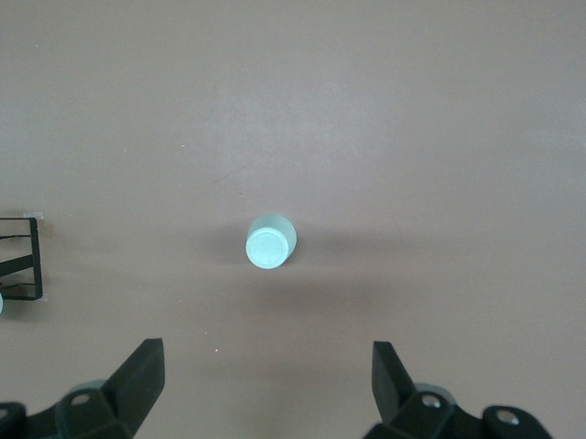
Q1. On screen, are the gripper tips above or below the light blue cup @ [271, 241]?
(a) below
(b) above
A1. a

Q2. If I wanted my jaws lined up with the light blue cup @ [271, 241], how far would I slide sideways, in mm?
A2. 17 mm to the left

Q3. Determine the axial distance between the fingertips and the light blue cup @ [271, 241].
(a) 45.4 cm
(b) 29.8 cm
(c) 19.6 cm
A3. b

